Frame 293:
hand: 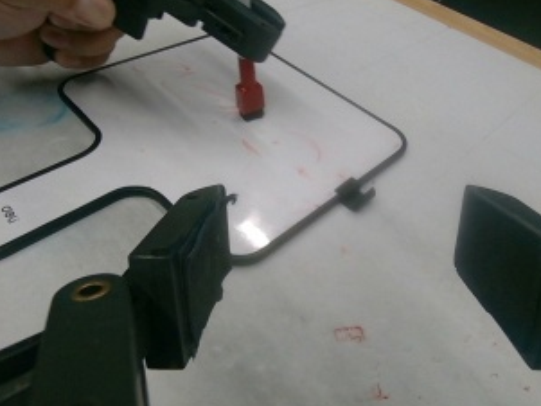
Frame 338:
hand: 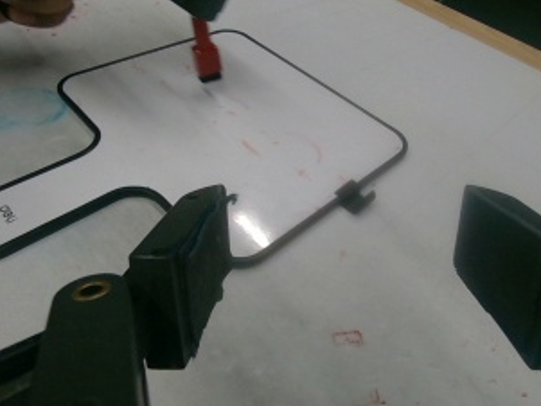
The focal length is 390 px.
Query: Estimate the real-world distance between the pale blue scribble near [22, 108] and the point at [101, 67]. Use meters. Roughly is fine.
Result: 0.06
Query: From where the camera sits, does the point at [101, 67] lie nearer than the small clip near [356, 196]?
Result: No
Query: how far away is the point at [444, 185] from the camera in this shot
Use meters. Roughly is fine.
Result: 0.24
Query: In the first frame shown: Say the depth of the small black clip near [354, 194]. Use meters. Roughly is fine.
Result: 0.23
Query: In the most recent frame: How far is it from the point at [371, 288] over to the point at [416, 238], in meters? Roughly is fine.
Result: 0.05
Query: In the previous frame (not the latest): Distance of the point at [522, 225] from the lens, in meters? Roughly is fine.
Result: 0.07
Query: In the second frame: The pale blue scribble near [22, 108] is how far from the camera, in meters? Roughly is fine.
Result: 0.27
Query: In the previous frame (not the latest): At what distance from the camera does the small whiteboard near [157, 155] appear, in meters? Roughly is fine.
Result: 0.24
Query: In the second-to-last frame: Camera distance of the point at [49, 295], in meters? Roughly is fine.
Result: 0.19
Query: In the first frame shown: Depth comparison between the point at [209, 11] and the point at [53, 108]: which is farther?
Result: point at [53, 108]
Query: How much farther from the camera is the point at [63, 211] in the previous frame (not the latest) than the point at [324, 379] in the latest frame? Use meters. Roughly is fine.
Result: 0.05
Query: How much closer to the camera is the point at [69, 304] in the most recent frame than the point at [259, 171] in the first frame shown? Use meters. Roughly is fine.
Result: 0.17
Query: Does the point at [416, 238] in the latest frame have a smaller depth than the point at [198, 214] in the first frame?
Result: No
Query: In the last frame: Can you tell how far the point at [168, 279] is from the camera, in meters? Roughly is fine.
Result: 0.07
